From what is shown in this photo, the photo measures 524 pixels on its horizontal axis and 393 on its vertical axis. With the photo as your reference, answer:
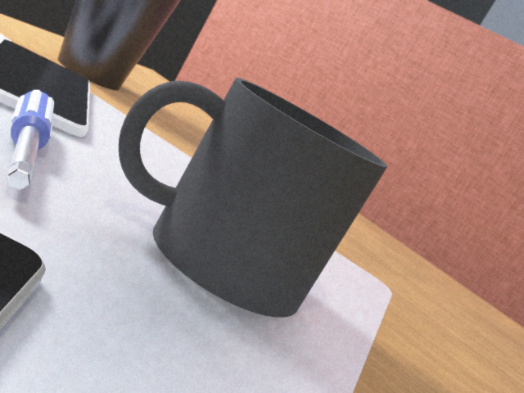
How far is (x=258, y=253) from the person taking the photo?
0.920ft

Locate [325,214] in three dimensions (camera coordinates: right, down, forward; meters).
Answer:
(0.028, 0.008, 0.282)

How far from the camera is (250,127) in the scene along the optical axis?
276mm

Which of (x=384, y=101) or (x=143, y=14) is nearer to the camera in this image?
(x=143, y=14)

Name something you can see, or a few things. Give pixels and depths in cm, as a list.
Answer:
- mug (253, 194): 27.5 cm

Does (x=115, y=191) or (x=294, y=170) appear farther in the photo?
(x=115, y=191)

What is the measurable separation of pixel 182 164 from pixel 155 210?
12.5 centimetres

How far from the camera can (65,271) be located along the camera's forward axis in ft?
0.769

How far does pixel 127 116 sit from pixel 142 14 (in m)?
0.277

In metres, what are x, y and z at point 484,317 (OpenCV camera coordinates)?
(0.185, 0.101, 0.535)

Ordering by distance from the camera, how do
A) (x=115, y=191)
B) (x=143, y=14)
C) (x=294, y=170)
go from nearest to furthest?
(x=294, y=170) → (x=115, y=191) → (x=143, y=14)

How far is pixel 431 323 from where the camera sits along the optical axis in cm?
43.0

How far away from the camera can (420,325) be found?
41.4cm

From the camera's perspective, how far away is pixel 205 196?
11.23 inches

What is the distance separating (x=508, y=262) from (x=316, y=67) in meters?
0.314

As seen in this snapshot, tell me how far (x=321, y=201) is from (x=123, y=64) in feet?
1.109

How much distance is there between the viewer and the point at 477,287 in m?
0.664

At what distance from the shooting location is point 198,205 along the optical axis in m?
0.287
